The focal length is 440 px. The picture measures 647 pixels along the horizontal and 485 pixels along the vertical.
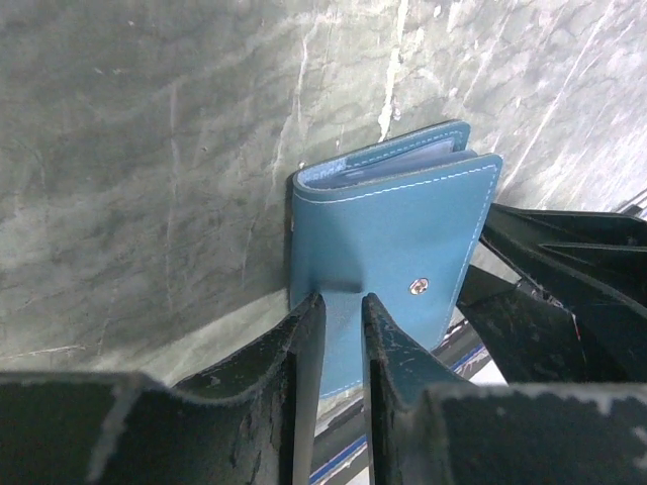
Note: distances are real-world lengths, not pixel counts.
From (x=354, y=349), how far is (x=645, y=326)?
9.9 centimetres

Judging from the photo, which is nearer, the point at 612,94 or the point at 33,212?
the point at 33,212

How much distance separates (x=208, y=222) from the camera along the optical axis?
4.68 inches

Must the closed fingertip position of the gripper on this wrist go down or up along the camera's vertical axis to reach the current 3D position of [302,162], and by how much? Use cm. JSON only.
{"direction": "up", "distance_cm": 4.2}

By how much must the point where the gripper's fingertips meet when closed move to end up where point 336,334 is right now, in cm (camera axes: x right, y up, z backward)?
(-0.1, -1.6, -1.3)

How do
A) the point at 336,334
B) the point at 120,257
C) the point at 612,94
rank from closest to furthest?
the point at 120,257 < the point at 336,334 < the point at 612,94

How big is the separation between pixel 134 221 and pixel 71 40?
4.0cm

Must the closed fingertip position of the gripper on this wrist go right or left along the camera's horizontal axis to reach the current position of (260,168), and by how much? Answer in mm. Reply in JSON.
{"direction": "left", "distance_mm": 23}

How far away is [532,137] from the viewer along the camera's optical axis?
21.4cm

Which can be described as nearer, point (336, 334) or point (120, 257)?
point (120, 257)

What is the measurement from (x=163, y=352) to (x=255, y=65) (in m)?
0.088

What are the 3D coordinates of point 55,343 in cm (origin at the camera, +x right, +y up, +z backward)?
(-6.5, -2.4, -11.1)

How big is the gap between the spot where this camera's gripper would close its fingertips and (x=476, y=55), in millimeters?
97

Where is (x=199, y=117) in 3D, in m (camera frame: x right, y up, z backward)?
(-0.028, 0.028, -0.101)

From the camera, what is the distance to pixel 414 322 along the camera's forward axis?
0.592 ft

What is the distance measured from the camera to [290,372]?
3.46 inches

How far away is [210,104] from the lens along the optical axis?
10.1 cm

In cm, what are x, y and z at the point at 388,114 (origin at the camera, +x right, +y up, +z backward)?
(2.1, 4.1, -13.9)

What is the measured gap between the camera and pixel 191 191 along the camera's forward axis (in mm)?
111

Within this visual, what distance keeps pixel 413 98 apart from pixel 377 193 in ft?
0.126

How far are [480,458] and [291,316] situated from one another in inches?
3.48

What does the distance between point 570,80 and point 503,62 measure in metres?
0.069

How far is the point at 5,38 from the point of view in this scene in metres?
0.074

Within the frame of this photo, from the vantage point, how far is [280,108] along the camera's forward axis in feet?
0.369

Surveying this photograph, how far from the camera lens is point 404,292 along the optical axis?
0.537ft

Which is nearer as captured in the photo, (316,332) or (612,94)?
(316,332)

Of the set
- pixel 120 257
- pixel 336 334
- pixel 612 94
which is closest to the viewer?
pixel 120 257
